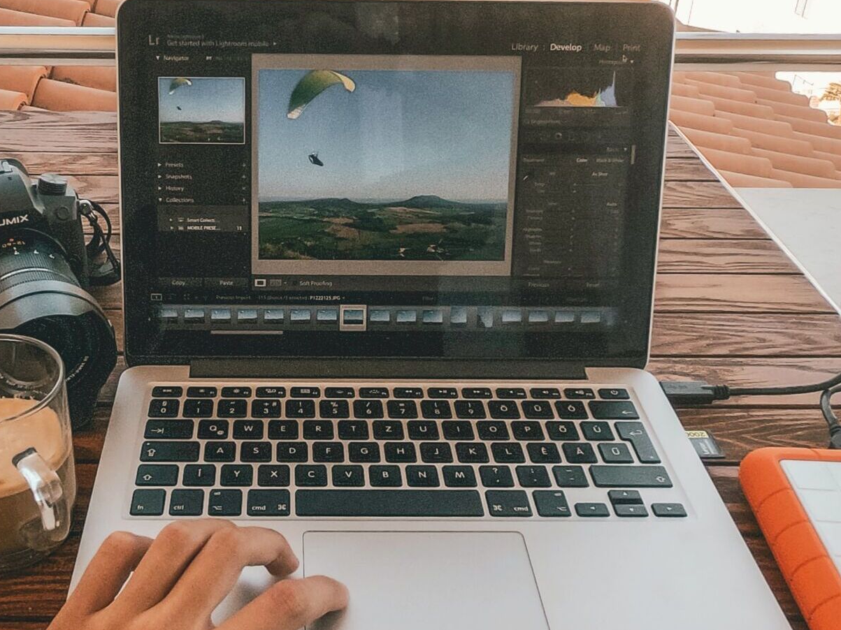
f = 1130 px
**Question:** how long the laptop keyboard in real life
(Unit: centimetres) Return JSON.
**Answer:** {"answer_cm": 25.0}

**Question:** How far off is the camera lens at 44,312 from the laptop keyboard at 398,451 in centimetres? Return JSON.
**Answer:** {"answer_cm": 18.1}

